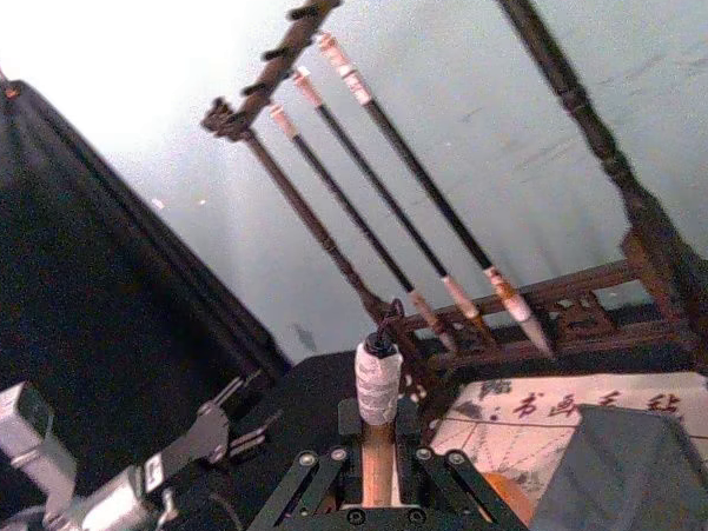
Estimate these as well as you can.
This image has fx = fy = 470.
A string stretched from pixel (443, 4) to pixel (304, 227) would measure 391 mm.
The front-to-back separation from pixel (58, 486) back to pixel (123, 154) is 553 mm.
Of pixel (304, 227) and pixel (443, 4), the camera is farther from pixel (304, 227).
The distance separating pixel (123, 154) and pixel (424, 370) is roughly 808 mm.
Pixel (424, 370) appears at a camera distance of 443 mm.
